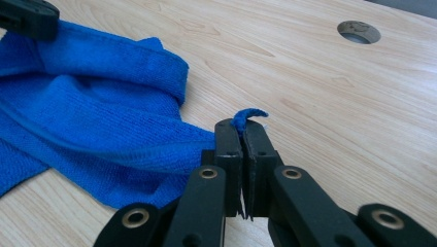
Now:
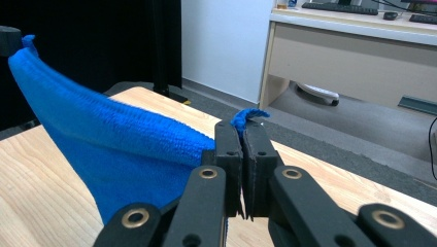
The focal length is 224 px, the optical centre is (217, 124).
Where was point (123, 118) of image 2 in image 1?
moved
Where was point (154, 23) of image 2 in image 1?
out of view
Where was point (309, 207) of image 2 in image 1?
on the gripper
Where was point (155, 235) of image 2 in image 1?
on the gripper
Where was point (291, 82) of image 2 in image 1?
out of view
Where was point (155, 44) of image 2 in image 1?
out of view
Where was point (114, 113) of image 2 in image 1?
moved
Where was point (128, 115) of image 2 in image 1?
moved
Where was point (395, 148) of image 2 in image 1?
out of view
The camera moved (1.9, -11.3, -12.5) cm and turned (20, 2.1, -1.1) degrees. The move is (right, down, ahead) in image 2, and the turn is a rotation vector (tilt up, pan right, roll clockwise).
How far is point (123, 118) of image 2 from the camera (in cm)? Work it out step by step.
Same point in image 1: it moved, so can't triangulate
Depth by eye ~ 11.5 cm
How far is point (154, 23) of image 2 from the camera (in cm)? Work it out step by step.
Same point in image 1: out of view, so can't triangulate
Depth by eye ~ 155.8 cm
